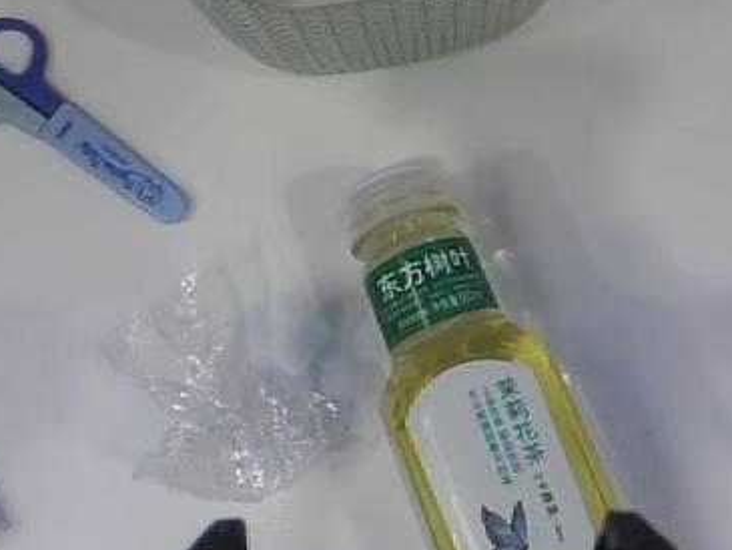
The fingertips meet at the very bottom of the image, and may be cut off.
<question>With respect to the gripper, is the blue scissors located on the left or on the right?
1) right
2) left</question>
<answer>2)</answer>
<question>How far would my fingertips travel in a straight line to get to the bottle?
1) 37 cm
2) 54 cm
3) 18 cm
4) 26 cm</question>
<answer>3)</answer>
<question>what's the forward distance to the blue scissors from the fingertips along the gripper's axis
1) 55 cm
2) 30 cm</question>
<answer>2)</answer>
